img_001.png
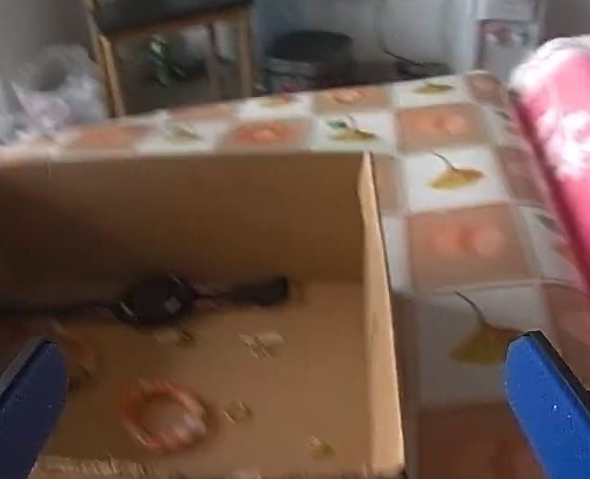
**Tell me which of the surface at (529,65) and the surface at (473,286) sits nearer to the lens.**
the surface at (473,286)

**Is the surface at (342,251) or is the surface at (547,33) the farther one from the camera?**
the surface at (547,33)

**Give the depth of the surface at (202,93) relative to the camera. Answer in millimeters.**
1733 millimeters

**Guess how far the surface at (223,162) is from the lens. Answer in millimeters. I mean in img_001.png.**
330 millimeters

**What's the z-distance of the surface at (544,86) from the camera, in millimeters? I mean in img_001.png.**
593 millimeters

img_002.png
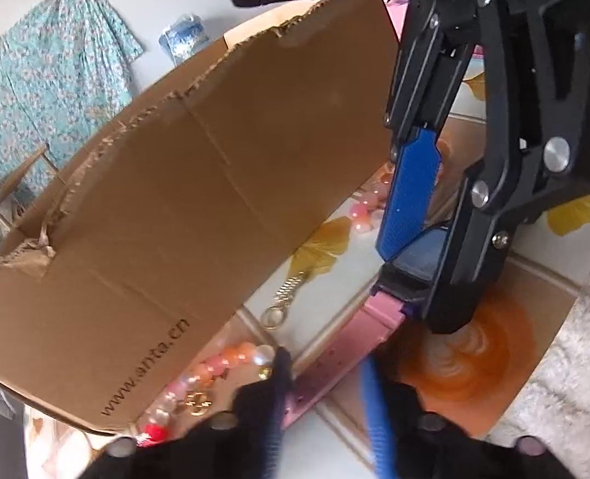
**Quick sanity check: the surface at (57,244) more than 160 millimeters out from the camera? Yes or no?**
no

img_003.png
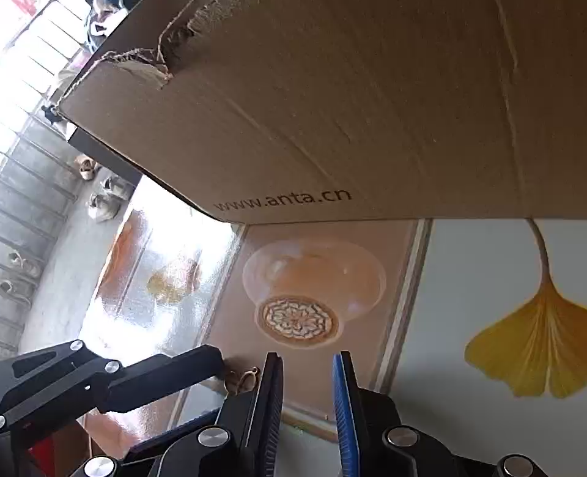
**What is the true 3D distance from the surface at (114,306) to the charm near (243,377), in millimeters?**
157 millimeters

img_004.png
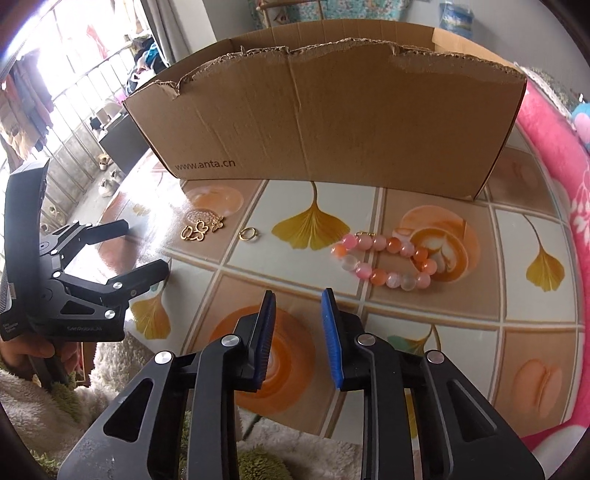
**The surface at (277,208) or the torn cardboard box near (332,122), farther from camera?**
the surface at (277,208)

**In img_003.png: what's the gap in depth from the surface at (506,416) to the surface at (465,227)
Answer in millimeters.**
39 millimeters

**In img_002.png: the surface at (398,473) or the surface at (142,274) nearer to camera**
the surface at (398,473)

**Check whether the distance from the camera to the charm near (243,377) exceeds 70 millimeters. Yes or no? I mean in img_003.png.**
yes

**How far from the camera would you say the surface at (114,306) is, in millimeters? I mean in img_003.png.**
273 millimeters

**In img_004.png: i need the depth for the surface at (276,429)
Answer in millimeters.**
91 millimeters

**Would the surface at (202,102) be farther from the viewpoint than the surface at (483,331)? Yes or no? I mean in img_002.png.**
yes

